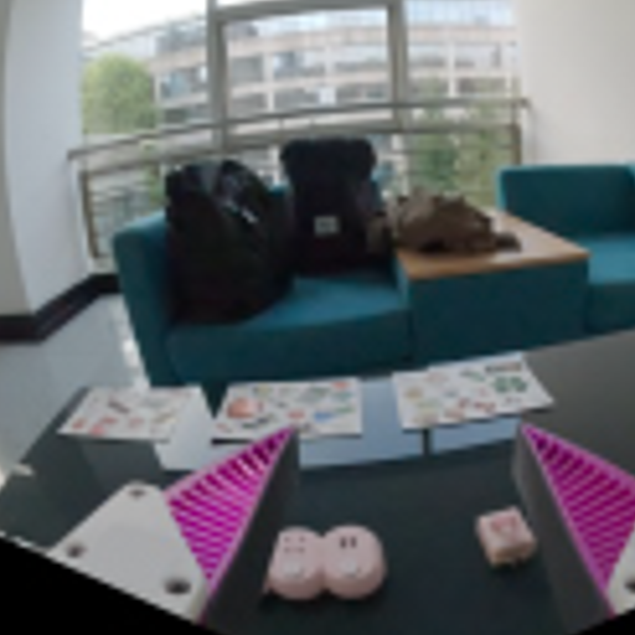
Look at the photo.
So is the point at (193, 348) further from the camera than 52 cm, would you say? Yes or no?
Yes

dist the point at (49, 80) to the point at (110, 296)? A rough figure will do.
Approximately 164 cm

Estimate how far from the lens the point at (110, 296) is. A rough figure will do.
Approximately 311 cm

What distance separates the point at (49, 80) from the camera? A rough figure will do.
Approximately 239 cm

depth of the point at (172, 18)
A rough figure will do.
Approximately 267 cm

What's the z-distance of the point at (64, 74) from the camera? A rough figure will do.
Approximately 257 cm

